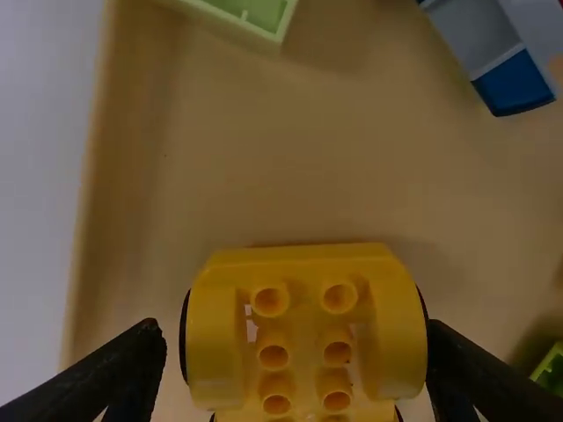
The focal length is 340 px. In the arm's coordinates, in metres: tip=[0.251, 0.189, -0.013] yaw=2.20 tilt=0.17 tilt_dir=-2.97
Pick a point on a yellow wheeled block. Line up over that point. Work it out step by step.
Yellow wheeled block: pixel (303, 329)
Going straight down, the gripper lands at: (290, 338)
Error right in the picture ~ 0.003 m
Error up in the picture ~ 0.006 m
Picture right, in the arm's axes = (cos(yaw), sin(yaw)) = (cos(2.20), sin(2.20)) = (-0.589, 0.808)
Picture up, in the arm's axes = (-sin(yaw), cos(yaw)) = (-0.808, -0.589)
Move = error right * picture right + error up * picture up = 0.003 * (-0.589, 0.808) + 0.006 * (-0.808, -0.589) = (-0.007, -0.001) m
Target = tip + move = (0.251, 0.189) + (-0.007, -0.001) = (0.244, 0.188) m
Length of the move = sqrt((-0.007)**2 + (-0.001)**2) = 0.007 m
Lined up already (within 0.02 m)? 0.007 < 0.02, so yes
